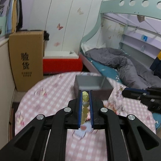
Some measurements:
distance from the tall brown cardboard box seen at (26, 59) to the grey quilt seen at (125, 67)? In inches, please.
approx. 51 inches

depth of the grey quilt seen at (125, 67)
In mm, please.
approx. 1081 millimeters

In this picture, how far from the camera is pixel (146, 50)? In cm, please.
approx. 146 centimeters

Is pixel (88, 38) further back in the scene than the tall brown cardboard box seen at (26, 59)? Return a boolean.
true

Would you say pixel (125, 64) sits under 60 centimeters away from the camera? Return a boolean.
false

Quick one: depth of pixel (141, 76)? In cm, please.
approx. 112 centimeters

